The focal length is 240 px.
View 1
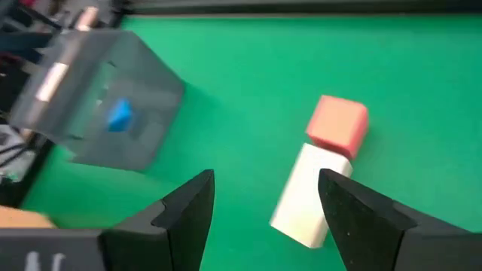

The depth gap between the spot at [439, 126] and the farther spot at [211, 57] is 126 millimeters.
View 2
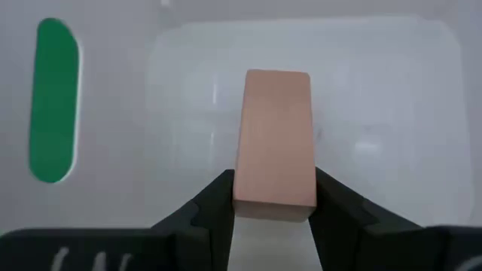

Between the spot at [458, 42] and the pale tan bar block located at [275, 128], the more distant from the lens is the spot at [458, 42].
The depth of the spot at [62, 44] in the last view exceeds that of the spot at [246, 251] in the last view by 26 millimeters.
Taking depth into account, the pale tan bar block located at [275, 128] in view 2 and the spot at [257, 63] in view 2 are 72 millimeters apart.
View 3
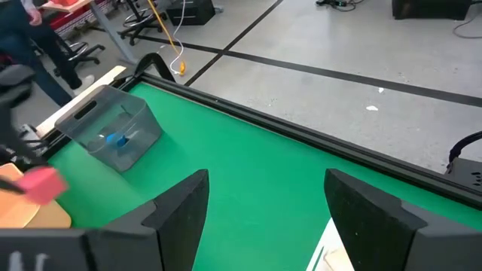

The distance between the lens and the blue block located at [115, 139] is 423 millimeters.
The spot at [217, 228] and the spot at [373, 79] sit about 1551 millimeters from each other.
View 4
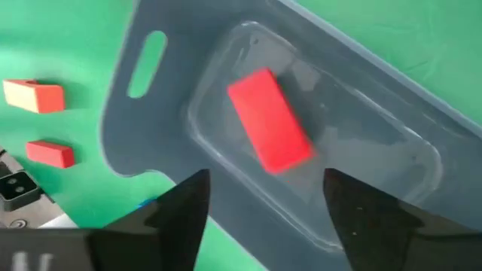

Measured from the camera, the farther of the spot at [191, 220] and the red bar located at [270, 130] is the red bar located at [270, 130].
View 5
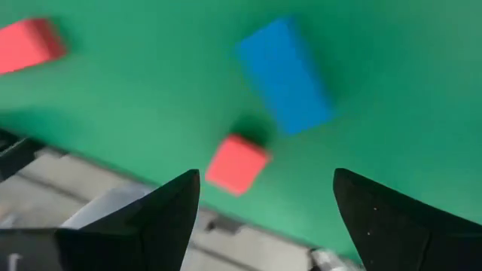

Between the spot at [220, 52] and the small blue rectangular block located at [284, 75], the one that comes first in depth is the small blue rectangular block located at [284, 75].
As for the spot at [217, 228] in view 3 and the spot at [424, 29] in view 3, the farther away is the spot at [424, 29] in view 3.
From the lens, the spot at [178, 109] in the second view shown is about 148 millimeters away.
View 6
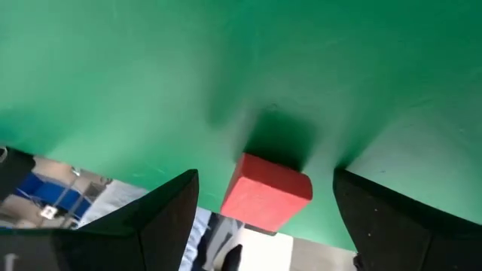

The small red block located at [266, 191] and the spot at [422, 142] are 59 millimeters apart.
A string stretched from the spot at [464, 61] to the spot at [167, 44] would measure 85 millimeters.
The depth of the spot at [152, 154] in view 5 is 232 millimeters.
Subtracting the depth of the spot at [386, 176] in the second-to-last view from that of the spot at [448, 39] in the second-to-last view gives -58 millimeters.
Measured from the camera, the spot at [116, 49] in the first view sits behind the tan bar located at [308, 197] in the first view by 99 millimeters.
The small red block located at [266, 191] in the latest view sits 98 millimeters from the camera.
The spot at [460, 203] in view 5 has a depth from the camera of 179 millimeters.
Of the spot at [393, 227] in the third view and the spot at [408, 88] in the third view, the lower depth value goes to the spot at [393, 227] in the third view.
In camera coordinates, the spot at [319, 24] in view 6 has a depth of 63 millimeters.
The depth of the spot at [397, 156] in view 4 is 156 millimeters.
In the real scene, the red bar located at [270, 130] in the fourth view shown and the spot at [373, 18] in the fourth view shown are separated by 92 millimeters, point to point.
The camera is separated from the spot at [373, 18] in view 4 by 145 millimeters.
